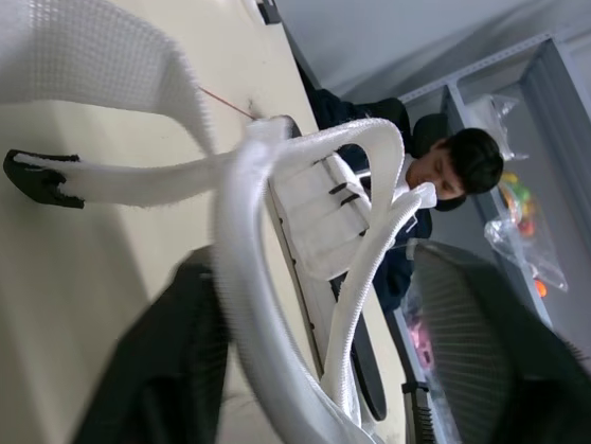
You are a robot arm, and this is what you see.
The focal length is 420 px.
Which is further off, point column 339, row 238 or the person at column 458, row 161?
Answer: person at column 458, row 161
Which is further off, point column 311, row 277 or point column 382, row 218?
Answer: point column 311, row 277
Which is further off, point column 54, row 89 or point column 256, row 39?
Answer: point column 256, row 39
